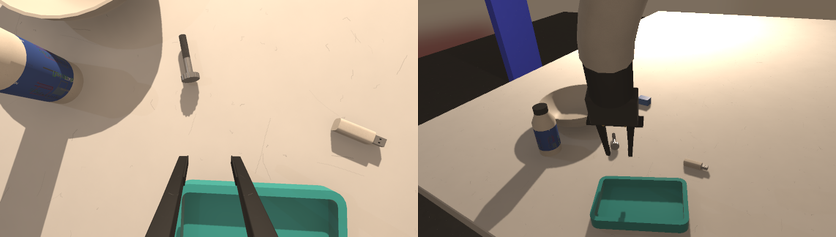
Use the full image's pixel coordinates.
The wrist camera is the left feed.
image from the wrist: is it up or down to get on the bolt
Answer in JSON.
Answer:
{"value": "up"}
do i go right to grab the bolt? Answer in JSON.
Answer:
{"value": false}
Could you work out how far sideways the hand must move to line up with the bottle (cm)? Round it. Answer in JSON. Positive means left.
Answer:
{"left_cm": 14}
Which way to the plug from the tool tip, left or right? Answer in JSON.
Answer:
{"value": "right"}
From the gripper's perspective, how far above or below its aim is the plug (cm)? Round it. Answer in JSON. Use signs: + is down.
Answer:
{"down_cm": -1}
